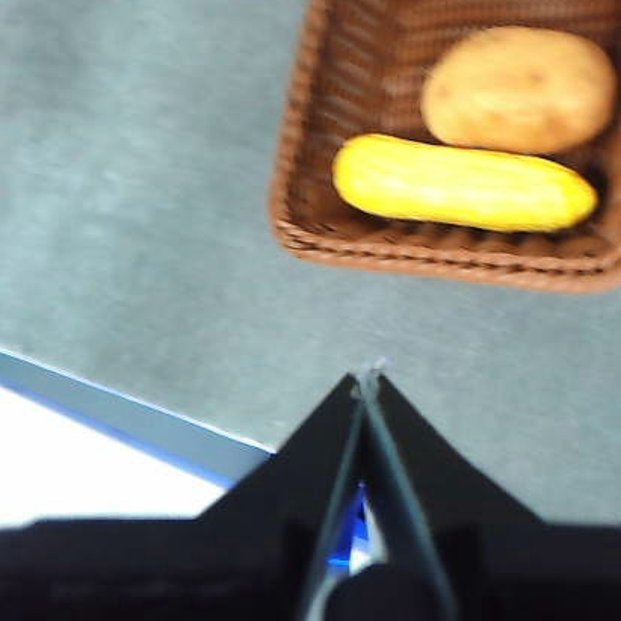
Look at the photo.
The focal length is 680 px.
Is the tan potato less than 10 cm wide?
yes
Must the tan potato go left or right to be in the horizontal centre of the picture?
left
